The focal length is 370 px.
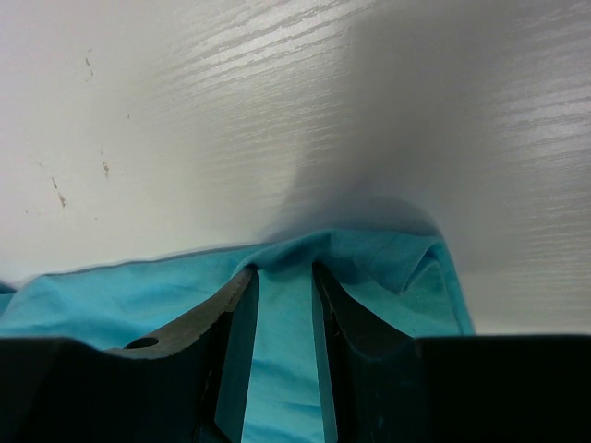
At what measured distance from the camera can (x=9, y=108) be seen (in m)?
0.15

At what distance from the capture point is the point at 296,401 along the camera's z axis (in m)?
0.22

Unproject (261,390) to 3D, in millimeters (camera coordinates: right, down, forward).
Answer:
(-22, 103, 224)

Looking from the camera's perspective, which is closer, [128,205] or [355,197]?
[355,197]

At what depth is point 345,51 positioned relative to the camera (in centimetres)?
9.8

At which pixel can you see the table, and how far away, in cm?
(231,111), 11.9 cm

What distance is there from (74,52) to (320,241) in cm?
10.9

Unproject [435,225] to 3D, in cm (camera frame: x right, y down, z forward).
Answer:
(4.6, 0.0, 12.2)

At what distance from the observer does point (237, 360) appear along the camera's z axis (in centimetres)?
9.6

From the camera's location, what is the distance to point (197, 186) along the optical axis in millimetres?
145

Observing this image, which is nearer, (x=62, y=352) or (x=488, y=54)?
(x=62, y=352)

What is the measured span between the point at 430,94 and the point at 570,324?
0.319 feet

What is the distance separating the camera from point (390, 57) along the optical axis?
9.5cm

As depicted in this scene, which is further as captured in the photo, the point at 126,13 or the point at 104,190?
the point at 104,190

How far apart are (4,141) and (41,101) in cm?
4.3

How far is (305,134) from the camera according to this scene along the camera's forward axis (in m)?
0.12

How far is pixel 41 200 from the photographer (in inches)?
7.37

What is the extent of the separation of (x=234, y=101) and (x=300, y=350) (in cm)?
12.9
